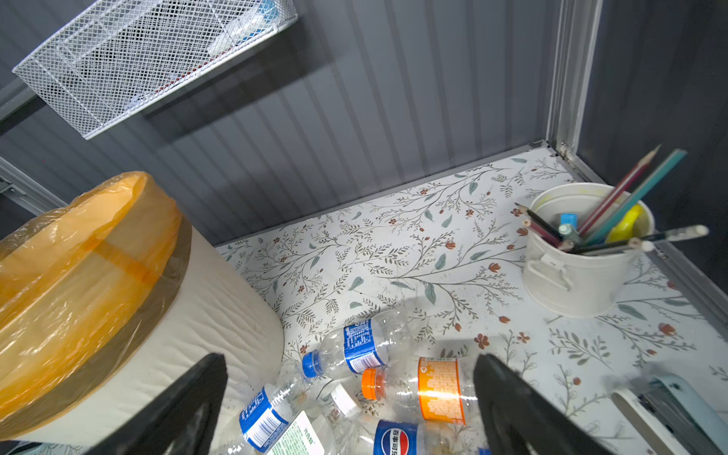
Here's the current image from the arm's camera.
What's the distance from my viewpoint to the spot at (70, 281) (inches)? Round it. Just the number.
8
What's the distance from my viewpoint to the spot at (217, 194) (inches)? Round it. Just the number.
26
What's the distance from my viewpoint to the spot at (137, 129) (inches)? Round it. Just the number.
21
What's the distance from my viewpoint to the spot at (383, 270) (inches)? Round it. Just the number.
18
What's the distance from my viewpoint to the spot at (102, 60) (inches)? Round it. Just the number.
14
What's the distance from my viewpoint to the spot at (164, 394) (inches)? Round it. Just the number.
3
